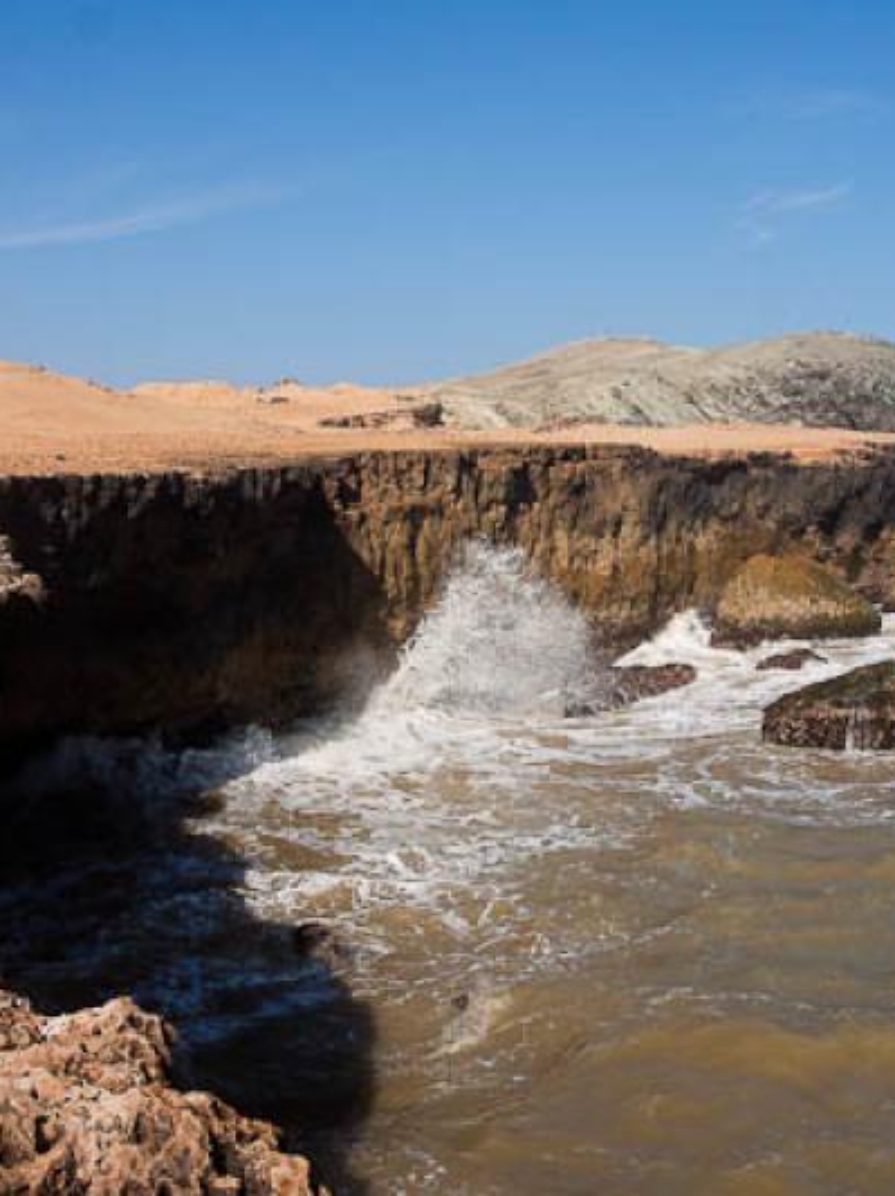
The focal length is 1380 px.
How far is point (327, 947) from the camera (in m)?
7.500
